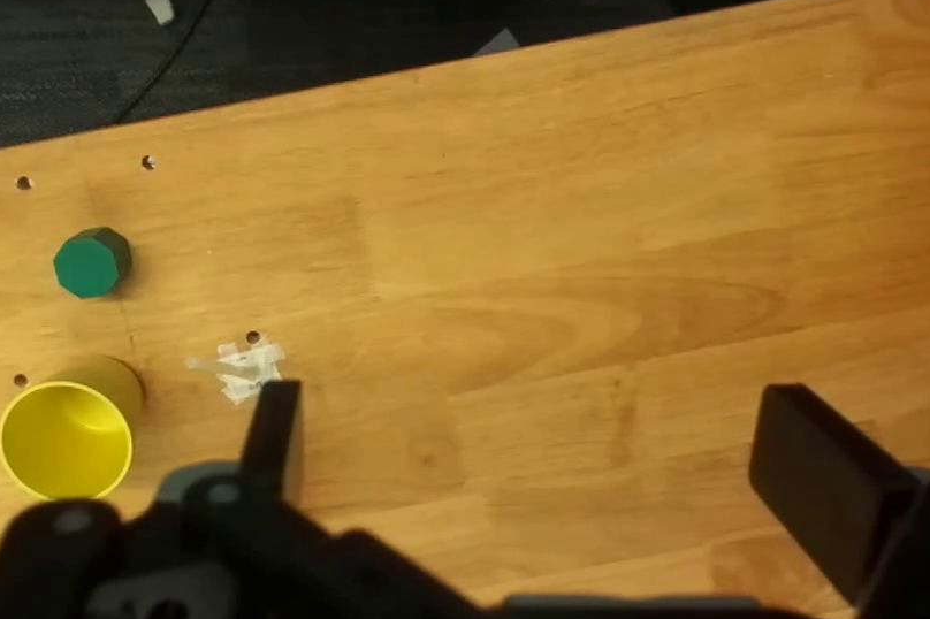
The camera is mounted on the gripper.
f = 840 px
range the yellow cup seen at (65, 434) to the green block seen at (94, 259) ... 5 inches
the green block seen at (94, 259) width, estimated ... 2 inches
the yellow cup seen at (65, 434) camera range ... 22 inches
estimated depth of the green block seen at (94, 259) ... 20 inches
